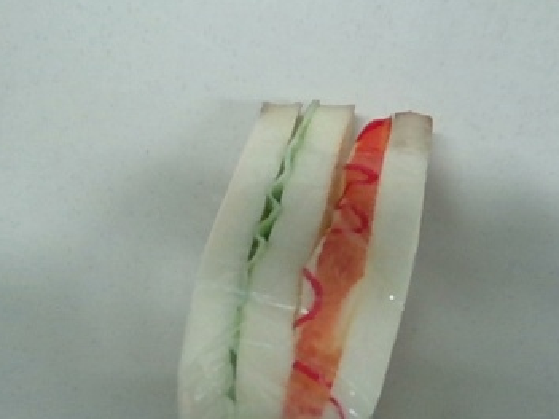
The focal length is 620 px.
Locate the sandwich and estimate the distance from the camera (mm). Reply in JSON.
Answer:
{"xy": [300, 311], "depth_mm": 132}

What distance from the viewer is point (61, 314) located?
220mm

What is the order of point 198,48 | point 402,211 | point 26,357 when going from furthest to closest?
point 26,357 → point 198,48 → point 402,211

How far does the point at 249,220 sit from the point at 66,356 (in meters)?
0.115

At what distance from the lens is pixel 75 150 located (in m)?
0.207

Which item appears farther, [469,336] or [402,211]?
[469,336]

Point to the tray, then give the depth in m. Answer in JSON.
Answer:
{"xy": [0, 182], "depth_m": 0.212}

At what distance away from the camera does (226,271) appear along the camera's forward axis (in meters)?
0.138

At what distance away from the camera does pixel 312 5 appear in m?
0.190

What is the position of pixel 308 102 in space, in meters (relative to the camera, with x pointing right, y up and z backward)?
(0.009, 0.033, -0.196)

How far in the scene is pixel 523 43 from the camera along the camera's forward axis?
7.31 inches

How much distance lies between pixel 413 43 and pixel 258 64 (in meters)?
0.048

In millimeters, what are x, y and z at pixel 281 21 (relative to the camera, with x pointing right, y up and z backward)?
(1, 57, -192)

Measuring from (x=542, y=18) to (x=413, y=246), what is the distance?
0.091 meters

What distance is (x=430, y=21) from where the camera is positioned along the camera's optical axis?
187 mm

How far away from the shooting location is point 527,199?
0.195 meters

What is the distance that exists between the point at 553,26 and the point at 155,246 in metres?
0.144

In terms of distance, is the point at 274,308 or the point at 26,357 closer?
the point at 274,308

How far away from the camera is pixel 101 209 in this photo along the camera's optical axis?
0.210 metres
